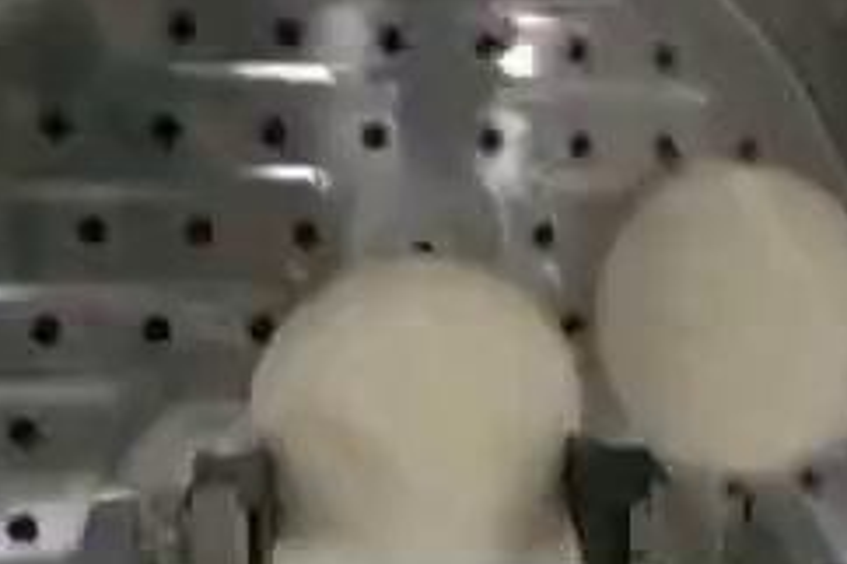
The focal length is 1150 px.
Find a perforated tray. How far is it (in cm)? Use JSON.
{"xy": [89, 292], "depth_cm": 25.7}
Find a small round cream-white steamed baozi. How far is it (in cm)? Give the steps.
Position in the image: (418, 404)
Endpoints: (253, 416), (579, 416)
Apparent size = 579 − 253 = 326 px
Real size ≈ 5.3 cm
Depth = focal length × real size / apparent size = 1150 × 5.3 / 326 = 18.7 cm
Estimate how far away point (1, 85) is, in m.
0.246
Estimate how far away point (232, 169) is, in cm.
26.4
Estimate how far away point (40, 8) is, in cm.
24.7
